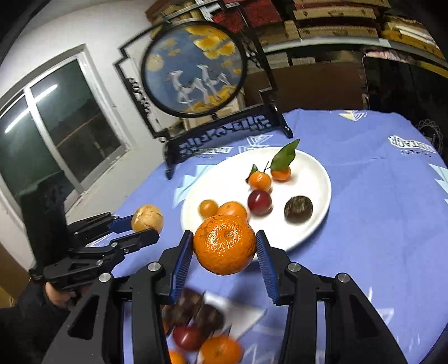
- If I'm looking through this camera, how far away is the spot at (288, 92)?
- approx. 0.960 m
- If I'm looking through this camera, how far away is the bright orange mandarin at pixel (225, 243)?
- approx. 0.106 m
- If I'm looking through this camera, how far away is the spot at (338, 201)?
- approx. 0.232 m
